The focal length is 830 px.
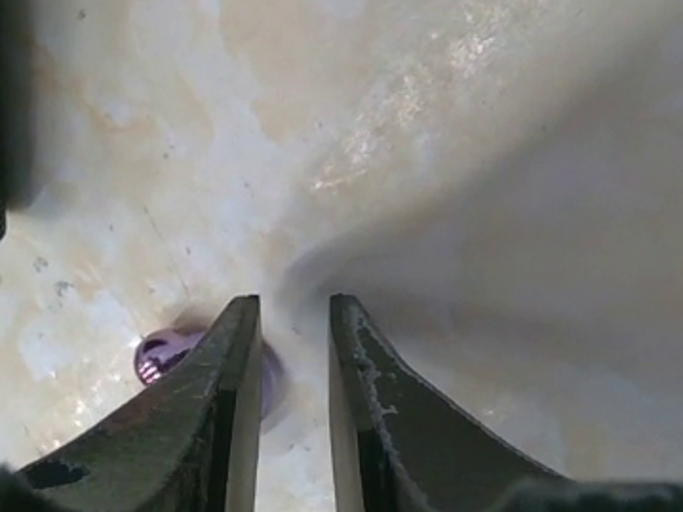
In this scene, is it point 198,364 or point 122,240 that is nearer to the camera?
point 198,364

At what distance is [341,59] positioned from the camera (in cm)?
13.6

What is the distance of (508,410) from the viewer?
14.6cm

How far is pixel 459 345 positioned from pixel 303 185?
0.039m

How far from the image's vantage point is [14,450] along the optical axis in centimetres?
21.0

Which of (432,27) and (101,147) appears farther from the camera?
(101,147)

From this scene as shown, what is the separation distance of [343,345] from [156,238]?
2.47 inches

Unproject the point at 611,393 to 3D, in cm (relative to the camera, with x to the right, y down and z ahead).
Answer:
(4.4, 2.2, 13.7)

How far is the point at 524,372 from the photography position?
142 millimetres

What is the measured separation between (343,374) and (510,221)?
4.3cm

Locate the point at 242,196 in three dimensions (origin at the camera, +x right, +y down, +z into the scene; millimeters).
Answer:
(-19, -11, 153)

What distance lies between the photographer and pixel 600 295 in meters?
0.132

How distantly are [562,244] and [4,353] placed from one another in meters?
0.136

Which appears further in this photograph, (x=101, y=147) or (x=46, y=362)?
(x=46, y=362)

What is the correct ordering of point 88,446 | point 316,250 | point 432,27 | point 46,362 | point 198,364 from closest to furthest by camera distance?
point 88,446
point 198,364
point 432,27
point 316,250
point 46,362

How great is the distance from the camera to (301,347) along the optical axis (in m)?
0.160

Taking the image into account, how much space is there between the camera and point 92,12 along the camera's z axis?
0.153m

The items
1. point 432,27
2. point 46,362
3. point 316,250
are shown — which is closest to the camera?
point 432,27

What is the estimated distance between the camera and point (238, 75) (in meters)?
0.145

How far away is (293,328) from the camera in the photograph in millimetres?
159

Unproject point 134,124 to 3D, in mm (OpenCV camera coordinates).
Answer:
(-41, -26, 158)
